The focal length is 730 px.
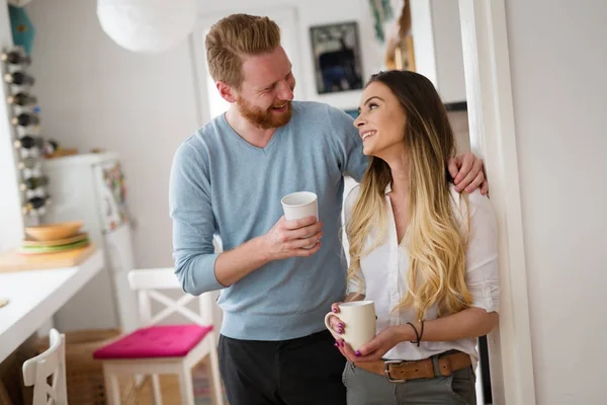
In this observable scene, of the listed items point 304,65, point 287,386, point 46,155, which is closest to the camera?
point 287,386

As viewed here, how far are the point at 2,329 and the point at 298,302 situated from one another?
1062 mm

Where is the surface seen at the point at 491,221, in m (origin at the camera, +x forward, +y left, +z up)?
(1.48, -0.38, -0.04)

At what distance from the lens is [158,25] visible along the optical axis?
282 cm

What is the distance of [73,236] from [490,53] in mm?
2728

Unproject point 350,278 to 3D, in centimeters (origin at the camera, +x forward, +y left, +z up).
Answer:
(171, -11, -18)

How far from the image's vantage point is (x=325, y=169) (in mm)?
1922

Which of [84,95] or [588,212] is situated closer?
[588,212]

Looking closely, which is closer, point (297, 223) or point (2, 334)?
point (297, 223)

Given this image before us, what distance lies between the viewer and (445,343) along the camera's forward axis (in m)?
1.56

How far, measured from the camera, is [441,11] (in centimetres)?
291

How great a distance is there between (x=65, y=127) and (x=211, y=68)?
352cm

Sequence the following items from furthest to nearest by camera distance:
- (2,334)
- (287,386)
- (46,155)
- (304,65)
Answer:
(304,65) → (46,155) → (2,334) → (287,386)

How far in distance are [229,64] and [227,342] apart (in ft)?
2.45

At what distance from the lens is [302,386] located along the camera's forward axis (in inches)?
75.4

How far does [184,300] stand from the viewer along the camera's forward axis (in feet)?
11.3

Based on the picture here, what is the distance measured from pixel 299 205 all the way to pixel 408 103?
341 millimetres

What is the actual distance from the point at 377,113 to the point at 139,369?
1.87m

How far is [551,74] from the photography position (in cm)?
142

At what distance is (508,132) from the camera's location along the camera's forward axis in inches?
56.6

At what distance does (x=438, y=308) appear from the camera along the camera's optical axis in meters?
1.58

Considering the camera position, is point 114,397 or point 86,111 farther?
point 86,111

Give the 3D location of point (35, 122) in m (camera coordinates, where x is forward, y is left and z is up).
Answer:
(4.11, 1.51, 0.45)
